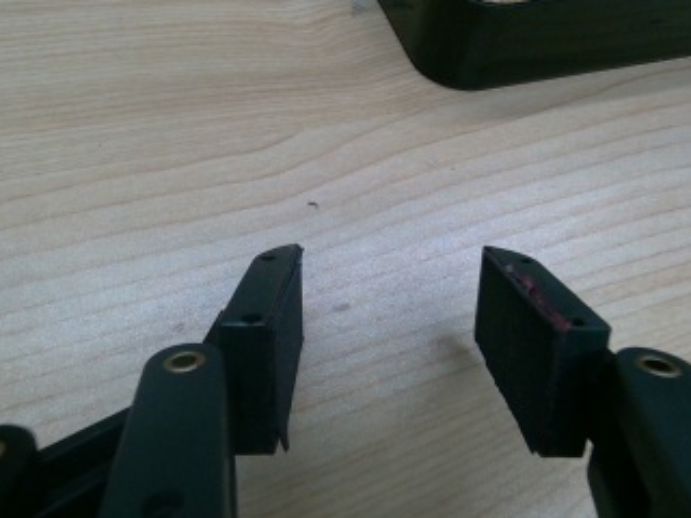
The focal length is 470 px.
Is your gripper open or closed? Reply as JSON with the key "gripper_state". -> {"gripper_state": "open"}
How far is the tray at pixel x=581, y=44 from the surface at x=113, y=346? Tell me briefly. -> About 161 millimeters apart.
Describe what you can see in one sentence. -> Two black gripper fingers are held over a pale wood-grain surface, with the rounded corner of a black object at the top right.
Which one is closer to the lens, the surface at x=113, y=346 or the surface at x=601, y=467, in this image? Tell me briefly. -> It looks like the surface at x=601, y=467 is nearer.
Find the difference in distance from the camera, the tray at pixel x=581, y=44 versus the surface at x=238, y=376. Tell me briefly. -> Approximately 77 millimeters.
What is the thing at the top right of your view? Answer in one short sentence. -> It is part of a black object with a rounded corner, possibly a tray.
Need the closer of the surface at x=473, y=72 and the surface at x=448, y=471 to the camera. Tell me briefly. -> The surface at x=448, y=471 is closest.
